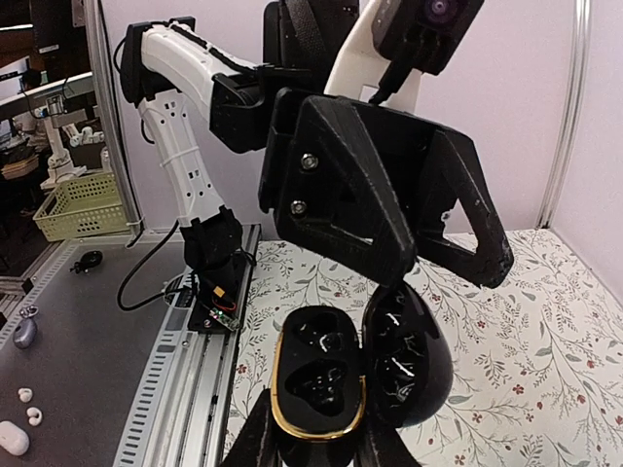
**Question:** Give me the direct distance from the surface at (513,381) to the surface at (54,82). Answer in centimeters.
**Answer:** Just about 107.5cm.

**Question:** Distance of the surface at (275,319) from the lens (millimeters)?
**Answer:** 493mm.

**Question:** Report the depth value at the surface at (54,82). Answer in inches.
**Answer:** 22.6in or so.

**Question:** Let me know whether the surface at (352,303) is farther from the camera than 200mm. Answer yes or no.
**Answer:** yes

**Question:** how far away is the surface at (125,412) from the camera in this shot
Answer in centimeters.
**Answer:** I'd say 33.9cm.

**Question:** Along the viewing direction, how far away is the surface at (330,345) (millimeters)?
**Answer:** The surface at (330,345) sits about 88mm away.

